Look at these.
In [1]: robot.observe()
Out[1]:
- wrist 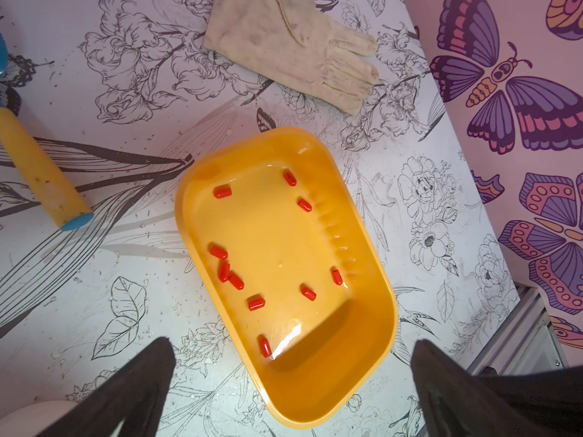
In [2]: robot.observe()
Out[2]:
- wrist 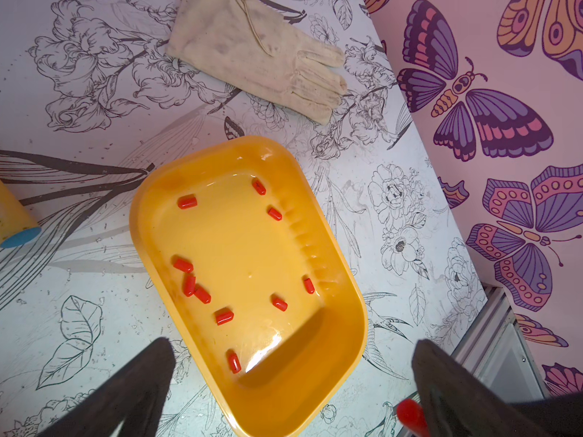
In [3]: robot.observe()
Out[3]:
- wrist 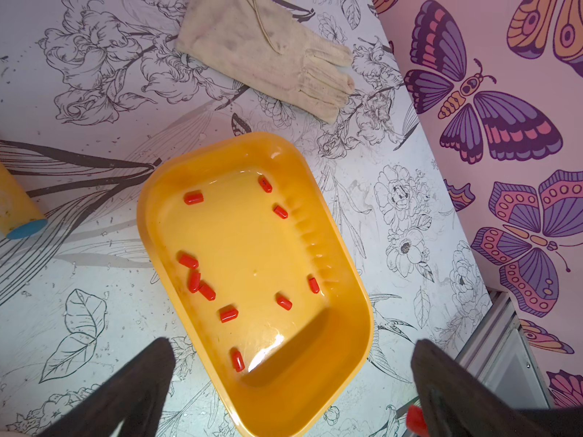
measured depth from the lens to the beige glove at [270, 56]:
0.334 m.
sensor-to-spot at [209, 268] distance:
0.259 m.
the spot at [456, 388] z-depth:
0.074 m.
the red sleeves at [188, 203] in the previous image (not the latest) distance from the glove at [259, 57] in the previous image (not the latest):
0.215 m.
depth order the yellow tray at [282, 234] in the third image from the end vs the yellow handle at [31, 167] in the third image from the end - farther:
The yellow tray.
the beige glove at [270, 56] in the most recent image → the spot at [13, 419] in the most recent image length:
0.419 m.
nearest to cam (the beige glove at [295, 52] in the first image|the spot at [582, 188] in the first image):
The beige glove at [295, 52] in the first image.
